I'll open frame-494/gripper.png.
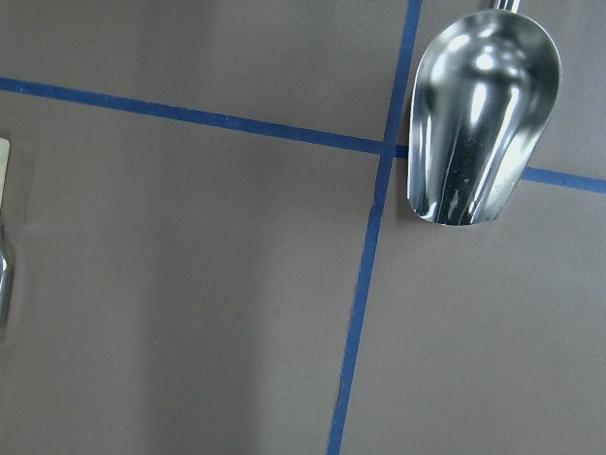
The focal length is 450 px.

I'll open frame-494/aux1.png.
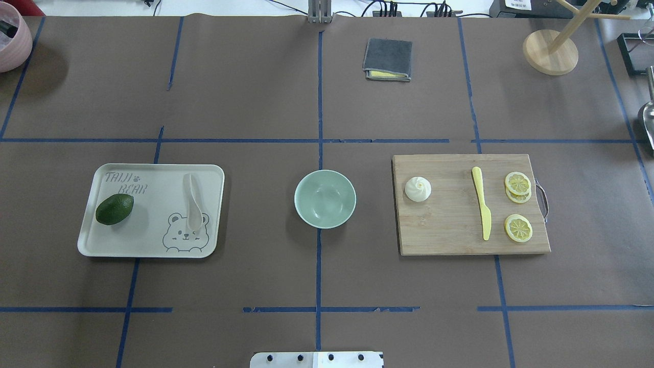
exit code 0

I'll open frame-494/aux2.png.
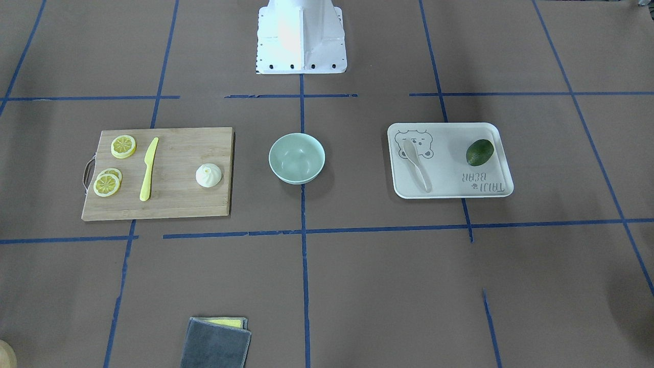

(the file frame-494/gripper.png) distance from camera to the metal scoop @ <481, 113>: 31.1 centimeters.
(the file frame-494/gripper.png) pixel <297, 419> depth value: 35.3 centimeters.
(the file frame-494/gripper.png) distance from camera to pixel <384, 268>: 34.9 centimeters.
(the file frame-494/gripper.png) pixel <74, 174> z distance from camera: 34.8 centimeters.
